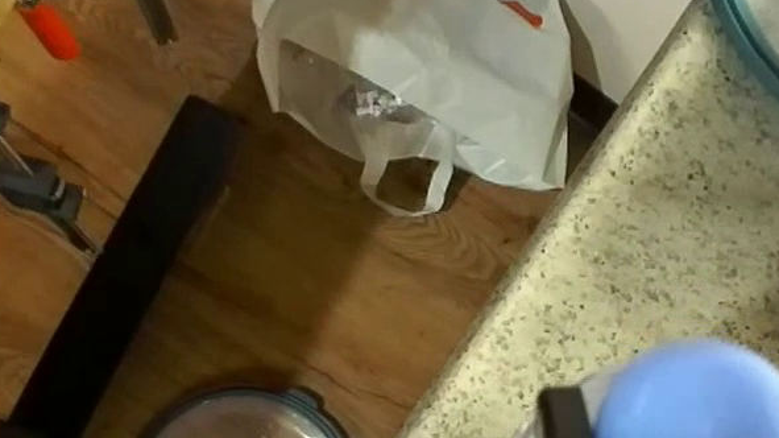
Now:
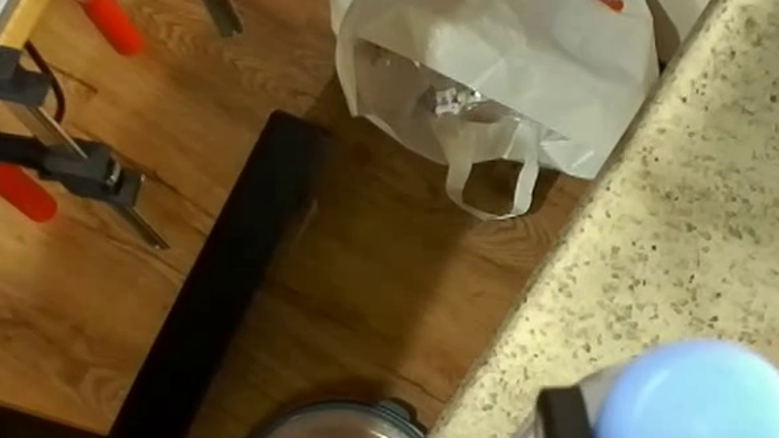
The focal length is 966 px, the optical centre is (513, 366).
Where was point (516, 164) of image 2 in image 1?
[430, 162]
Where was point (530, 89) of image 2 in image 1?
[450, 98]
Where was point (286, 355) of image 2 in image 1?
[194, 340]
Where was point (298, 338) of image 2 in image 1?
[207, 324]
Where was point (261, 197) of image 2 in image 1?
[174, 182]
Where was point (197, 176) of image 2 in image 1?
[104, 154]
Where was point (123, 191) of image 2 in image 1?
[64, 206]
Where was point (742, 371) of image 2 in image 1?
moved
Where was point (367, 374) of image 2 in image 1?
[275, 362]
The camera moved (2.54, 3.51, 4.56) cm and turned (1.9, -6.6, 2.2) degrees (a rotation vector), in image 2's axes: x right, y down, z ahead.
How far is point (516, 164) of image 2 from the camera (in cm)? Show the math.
Match in image 1: (430, 162)
Lens distortion: small
Without the rotation = (430, 162) rotated by (-1.9, 6.6, -2.2) degrees = (535, 197)
Parallax in y = 197 - 164 = 33 px
Pixels from centre = 197 - 366 = -169 px
Depth = (focal length · move down - pixels from centre · move ahead) / parallax = (966 · 3.51 - (-169) · 4.56) / 33 = (3390.66 - (-770.64)) / 33 = 4161.3 / 33 = 126.1 cm
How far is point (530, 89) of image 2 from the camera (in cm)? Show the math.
Match in image 1: (450, 98)
Lens distortion: small
Without the rotation = (450, 98) rotated by (-1.9, 6.6, -2.2) degrees = (552, 133)
Parallax in y = 133 - 89 = 44 px
Pixels from centre = 133 - 366 = -233 px
Depth = (focal length · move down - pixels from centre · move ahead) / parallax = (966 · 3.51 - (-233) · 4.56) / 44 = (3390.66 - (-1062.48)) / 44 = 4453.14 / 44 = 101.2 cm
